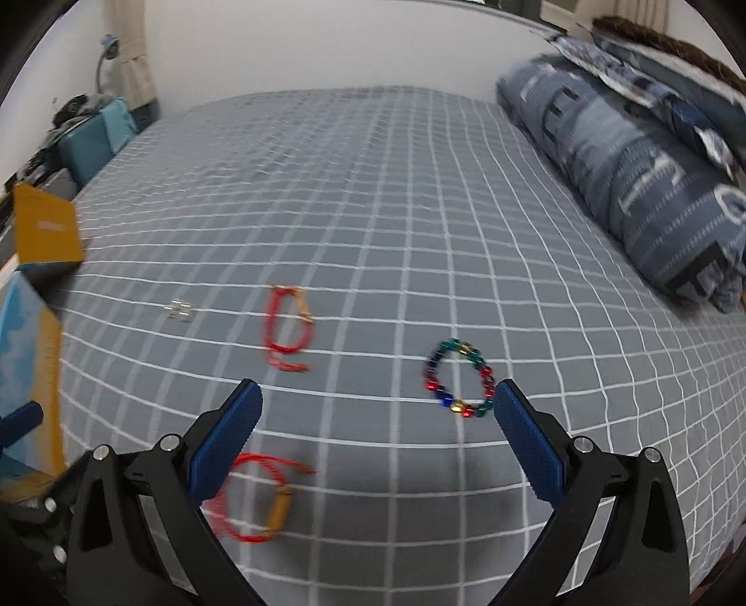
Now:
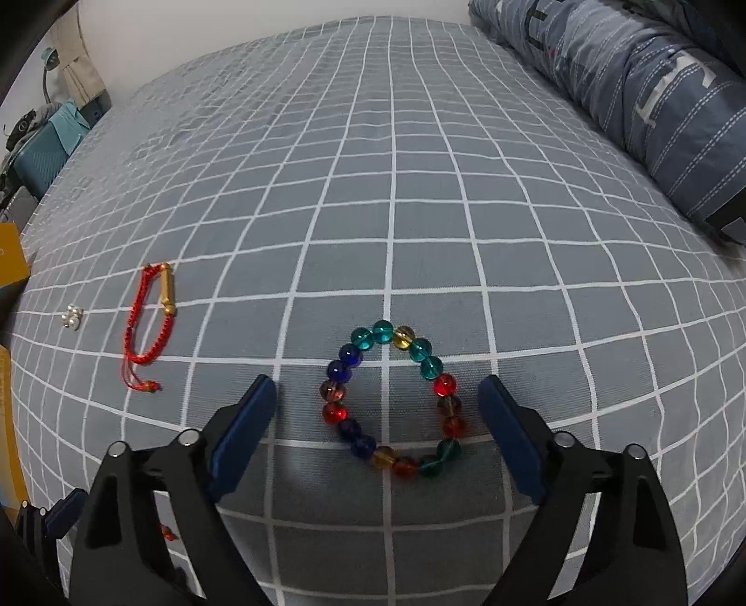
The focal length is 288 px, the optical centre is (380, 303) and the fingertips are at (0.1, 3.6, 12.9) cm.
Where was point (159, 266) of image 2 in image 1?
[293, 289]
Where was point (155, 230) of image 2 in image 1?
[266, 259]
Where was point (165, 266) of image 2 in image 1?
[300, 290]
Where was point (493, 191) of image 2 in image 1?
[509, 270]
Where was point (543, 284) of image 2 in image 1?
[536, 327]
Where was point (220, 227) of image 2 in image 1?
[334, 270]
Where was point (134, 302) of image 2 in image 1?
[268, 310]
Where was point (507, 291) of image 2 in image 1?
[515, 330]
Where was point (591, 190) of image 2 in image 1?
[573, 269]
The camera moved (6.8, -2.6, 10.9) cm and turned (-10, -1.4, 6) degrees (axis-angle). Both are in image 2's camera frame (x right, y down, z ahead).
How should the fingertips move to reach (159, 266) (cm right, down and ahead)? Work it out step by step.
In image 1: (293, 289)
Lens distortion: too large to triangulate
Estimated depth ≈ 15.3 cm
Right of the camera ≈ -15.2 cm
Down from the camera ≈ -2.6 cm
Offset = (right, down, depth) - fingertips = (-15.2, -2.6, 15.3) - (0.1, 3.6, 12.9) = (-15.3, -6.2, 2.4) cm
If I closed now, would that point be between the fingertips? no
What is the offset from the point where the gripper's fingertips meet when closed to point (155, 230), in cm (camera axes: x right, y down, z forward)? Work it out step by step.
In image 1: (266, 259)
Lens distortion: too large to triangulate
Estimated depth ≈ 18.7 cm
Right of the camera ≈ -19.7 cm
Down from the camera ≈ -6.3 cm
Offset = (right, down, depth) - fingertips = (-19.7, -6.3, 18.7) - (0.1, 3.6, 12.9) = (-19.8, -9.9, 5.8) cm
If I closed now, would that point be between the fingertips? no
